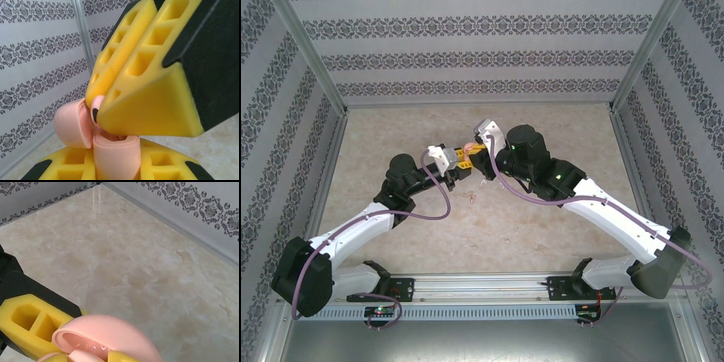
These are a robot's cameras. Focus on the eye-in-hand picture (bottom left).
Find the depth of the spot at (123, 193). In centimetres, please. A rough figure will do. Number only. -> 79
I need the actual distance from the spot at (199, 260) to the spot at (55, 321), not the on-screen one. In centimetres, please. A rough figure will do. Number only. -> 54
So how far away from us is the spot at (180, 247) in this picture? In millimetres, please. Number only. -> 637
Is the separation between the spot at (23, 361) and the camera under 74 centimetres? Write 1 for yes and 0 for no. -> 1
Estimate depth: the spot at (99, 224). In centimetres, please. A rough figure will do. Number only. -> 67
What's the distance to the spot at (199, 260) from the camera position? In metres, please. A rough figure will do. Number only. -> 0.61
